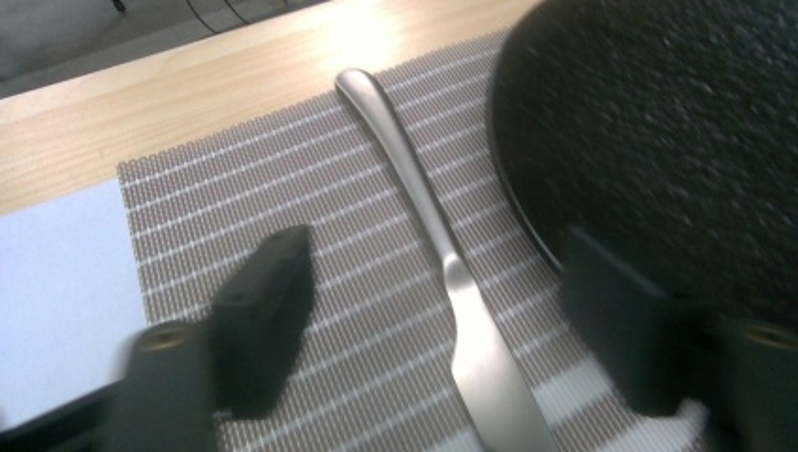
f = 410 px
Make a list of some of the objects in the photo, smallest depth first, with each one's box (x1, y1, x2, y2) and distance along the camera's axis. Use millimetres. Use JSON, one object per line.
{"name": "silver butter knife", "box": [335, 70, 557, 452], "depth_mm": 126}
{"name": "gray woven placemat", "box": [119, 32, 702, 450], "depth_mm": 133}
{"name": "white paper sheet", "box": [0, 181, 147, 429], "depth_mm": 145}
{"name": "black round plate", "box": [487, 0, 798, 324], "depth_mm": 167}

